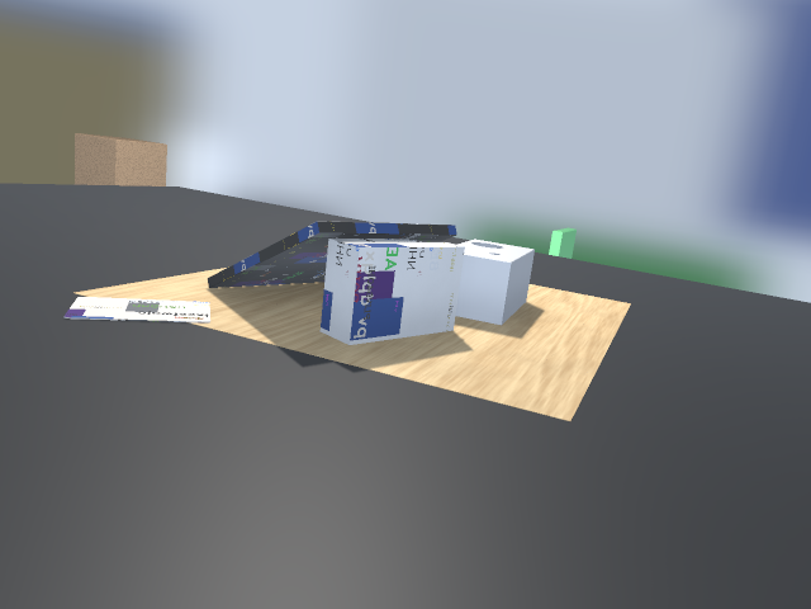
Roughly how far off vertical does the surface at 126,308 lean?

Roughly 90 deg

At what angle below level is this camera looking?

Roughly 13 deg

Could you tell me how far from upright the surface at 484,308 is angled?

Roughly 0 deg

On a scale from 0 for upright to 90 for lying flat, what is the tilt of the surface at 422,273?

Roughly 0 deg

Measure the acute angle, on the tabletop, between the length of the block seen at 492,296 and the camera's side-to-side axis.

Roughly 69 deg

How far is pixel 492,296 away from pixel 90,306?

Roughly 293 mm

